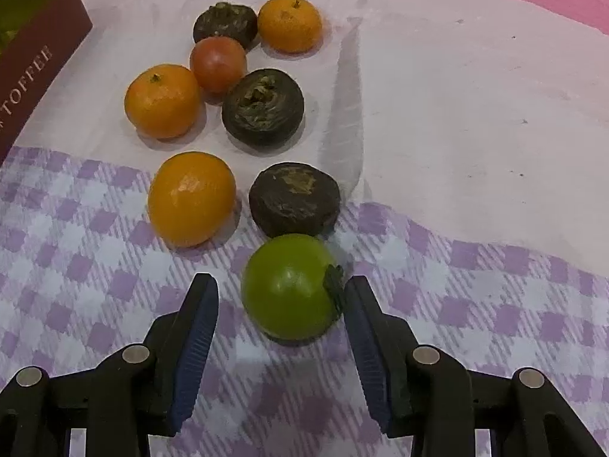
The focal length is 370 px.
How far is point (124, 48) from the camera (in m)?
0.235
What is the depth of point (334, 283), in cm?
11.9
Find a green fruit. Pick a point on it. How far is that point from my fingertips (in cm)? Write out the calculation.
Where the fingertips would meet: at (280, 291), depth ~ 12.9 cm
Green fruit: at (285, 297), depth ~ 11.6 cm
Ahead = object depth - fingertip depth = 11.6 - 12.9 = -1.3 cm
Right of the fingertips ~ 0.2 cm
Down from the fingertips ~ -0.1 cm
Distance = sqrt(ahead**2 + right**2 + down**2) = sqrt((-1.3)**2 + 0.2**2 + (-0.1)**2) = 1.3 cm
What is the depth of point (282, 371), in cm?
12.9
